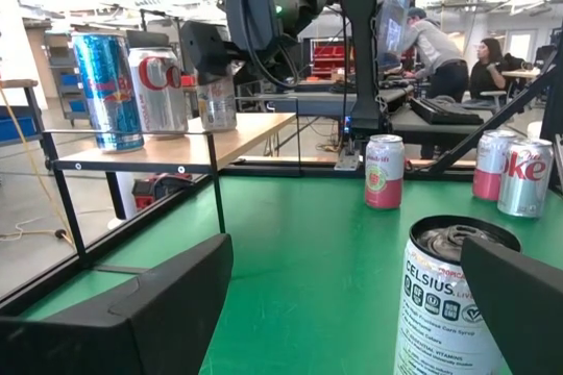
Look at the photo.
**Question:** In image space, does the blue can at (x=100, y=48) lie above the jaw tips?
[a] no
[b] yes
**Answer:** b

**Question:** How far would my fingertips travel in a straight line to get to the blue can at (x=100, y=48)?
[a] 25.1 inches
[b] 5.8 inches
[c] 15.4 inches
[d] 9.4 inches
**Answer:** c

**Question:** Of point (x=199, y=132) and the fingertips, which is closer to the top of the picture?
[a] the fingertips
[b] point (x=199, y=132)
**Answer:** b

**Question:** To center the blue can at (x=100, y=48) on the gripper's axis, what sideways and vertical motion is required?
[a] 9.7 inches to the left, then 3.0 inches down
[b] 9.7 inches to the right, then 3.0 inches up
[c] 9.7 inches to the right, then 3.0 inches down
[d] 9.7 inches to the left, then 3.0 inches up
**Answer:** d

